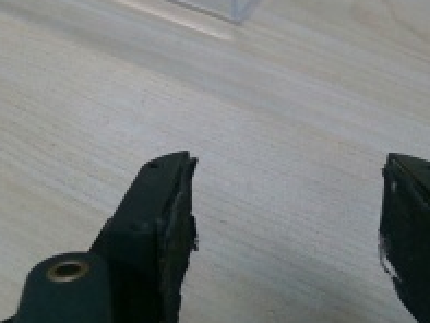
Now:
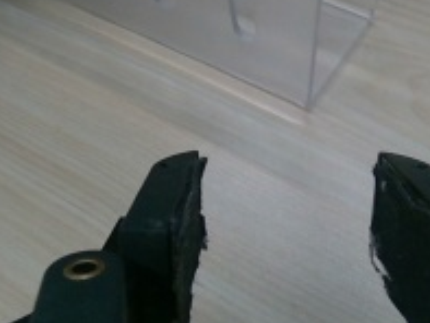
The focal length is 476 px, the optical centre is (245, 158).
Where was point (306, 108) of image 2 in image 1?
[235, 21]
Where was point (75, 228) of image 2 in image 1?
out of view
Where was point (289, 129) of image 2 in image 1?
[217, 44]
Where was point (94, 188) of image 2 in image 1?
[3, 121]
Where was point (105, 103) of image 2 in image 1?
[16, 34]
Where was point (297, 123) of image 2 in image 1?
[227, 37]
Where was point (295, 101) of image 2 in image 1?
[223, 14]
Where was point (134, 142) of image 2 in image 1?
[47, 71]
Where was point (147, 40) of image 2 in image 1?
out of view
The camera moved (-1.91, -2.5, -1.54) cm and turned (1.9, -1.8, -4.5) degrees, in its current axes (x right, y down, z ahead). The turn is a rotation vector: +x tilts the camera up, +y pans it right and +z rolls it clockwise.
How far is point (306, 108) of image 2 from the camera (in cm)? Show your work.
Match in image 1: (235, 21)
Lens distortion: small
Corrected for the turn = (235, 21) rotated by (-1.9, 1.8, 4.5) degrees = (260, 38)
Parallax in y = 38 - 108 = -70 px
Pixels from centre = 38 - 158 = -120 px
Depth = (focal length * move down - pixels from centre * move ahead) / parallax = (476 * (-2.5) - (-120) * (-1.54)) / (-70) = (-1190 - 184.8) / (-70) = -1374.8 / (-70) = 19.6 cm
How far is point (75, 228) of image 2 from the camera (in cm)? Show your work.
Match in image 1: out of view, so can't triangulate
Depth by eye ≈ 17.1 cm
